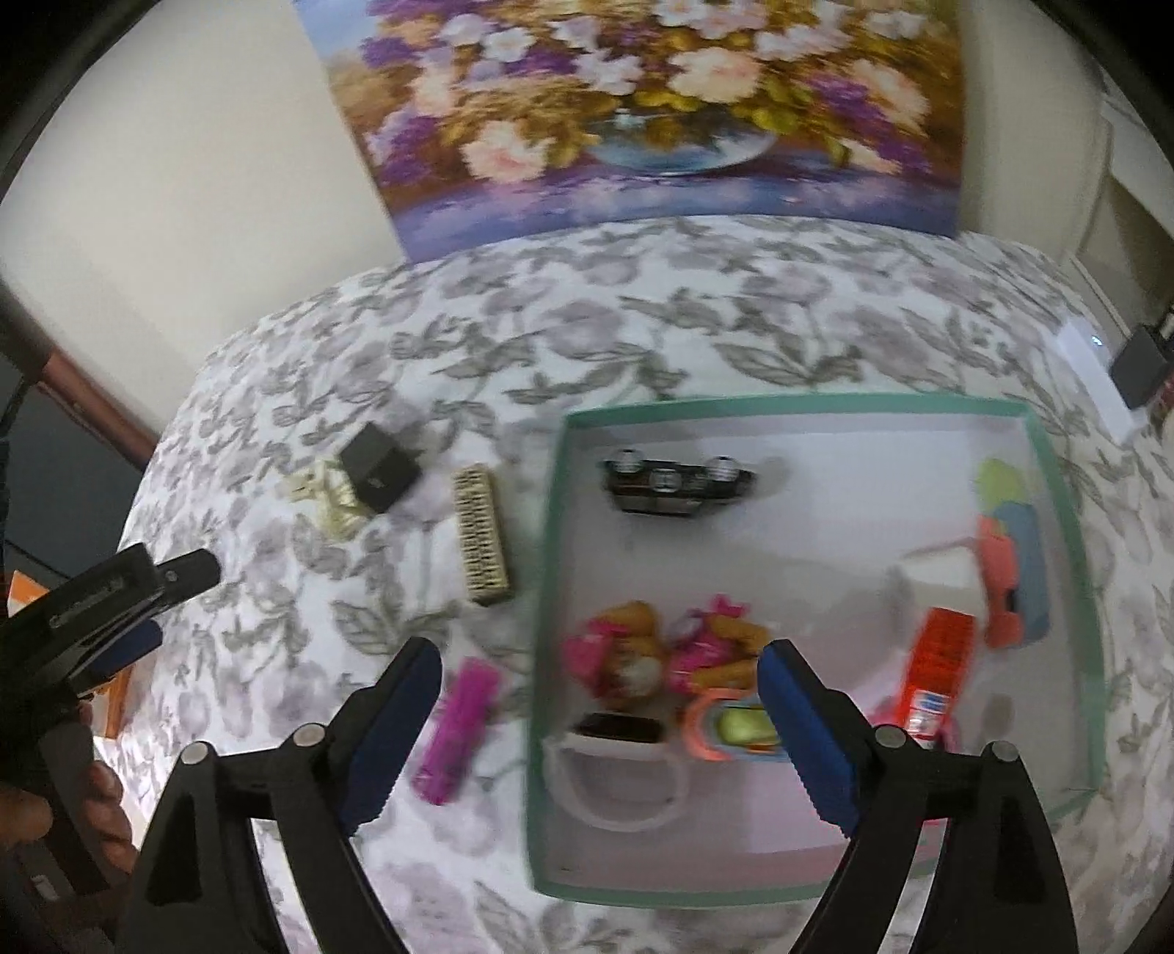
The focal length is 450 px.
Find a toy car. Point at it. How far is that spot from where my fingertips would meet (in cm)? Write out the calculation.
Where the fingertips would meet: pixel (598, 641), depth ≈ 12.9 cm
Toy car: pixel (670, 488), depth ≈ 20.3 cm
Forward = object depth − fingertip depth = 20.3 − 12.9 = 7.4 cm
Right of the fingertips ≈ 3.3 cm
Down from the fingertips ≈ -4.9 cm
Straight-line distance = √(forward² + right² + down²) = √(7.4² + 3.3² + (-4.9)²) = 9.5 cm
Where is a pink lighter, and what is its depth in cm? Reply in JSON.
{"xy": [454, 743], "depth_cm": 19.6}
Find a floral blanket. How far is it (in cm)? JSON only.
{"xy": [470, 352], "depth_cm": 32.4}
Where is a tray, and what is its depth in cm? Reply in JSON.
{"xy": [862, 478], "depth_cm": 21.1}
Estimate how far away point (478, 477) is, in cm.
25.3
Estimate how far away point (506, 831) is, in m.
0.18
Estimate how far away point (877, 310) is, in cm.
25.9
